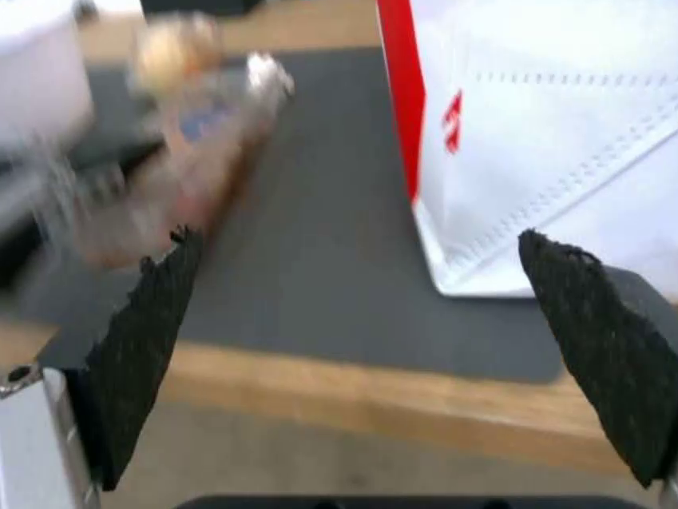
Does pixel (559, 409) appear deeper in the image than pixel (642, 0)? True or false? true
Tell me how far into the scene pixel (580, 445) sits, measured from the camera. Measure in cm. 17.8
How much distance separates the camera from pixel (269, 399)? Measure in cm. 21.4
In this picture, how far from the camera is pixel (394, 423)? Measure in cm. 19.8
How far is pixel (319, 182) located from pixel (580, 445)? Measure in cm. 21.9
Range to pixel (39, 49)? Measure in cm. 36.7
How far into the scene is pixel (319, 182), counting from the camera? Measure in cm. 32.0
